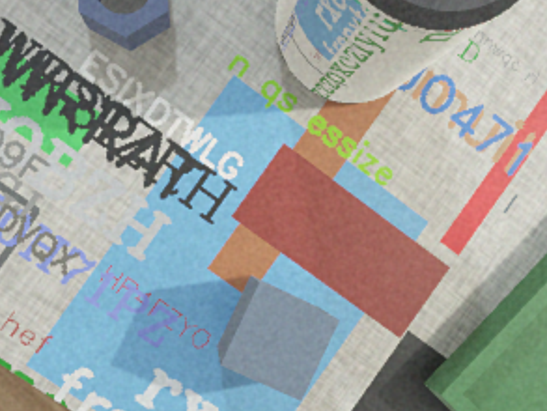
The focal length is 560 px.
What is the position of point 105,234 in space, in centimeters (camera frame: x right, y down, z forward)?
(-8.0, 1.4, 26.6)

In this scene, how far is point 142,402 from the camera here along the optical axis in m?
0.265

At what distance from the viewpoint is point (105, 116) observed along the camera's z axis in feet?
0.880

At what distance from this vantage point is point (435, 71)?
29.1cm

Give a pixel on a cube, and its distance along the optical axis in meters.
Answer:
(275, 339), 0.236 meters

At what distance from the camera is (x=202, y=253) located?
0.272 m

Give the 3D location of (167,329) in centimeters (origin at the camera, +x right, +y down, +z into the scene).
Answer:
(-5.2, 6.1, 26.8)

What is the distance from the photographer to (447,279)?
0.288 meters

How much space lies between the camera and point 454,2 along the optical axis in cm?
17.6

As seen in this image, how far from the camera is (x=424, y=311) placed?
0.286 m

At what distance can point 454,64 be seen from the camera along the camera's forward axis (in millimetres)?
293
